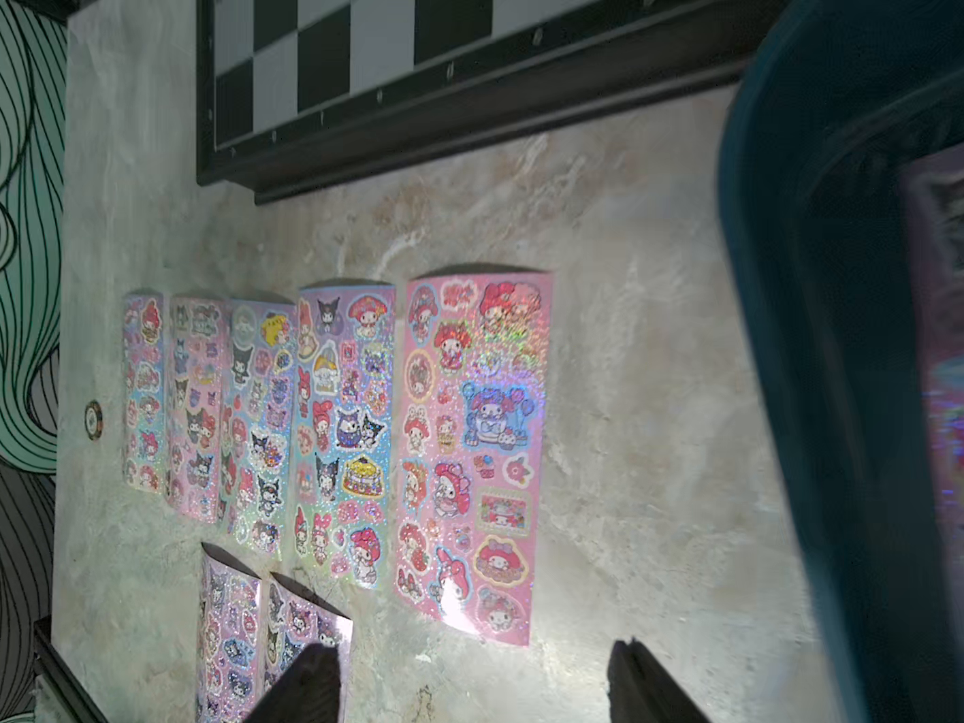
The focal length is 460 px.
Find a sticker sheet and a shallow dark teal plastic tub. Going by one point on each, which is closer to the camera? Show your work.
Sticker sheet: at (472, 370), depth ≈ 23.5 cm
Shallow dark teal plastic tub: at (871, 83), depth ≈ 13.5 cm
Depths: 13.5 < 23.5
Answer: shallow dark teal plastic tub
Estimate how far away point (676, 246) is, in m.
0.182
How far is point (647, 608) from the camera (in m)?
0.198
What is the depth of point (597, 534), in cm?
20.7
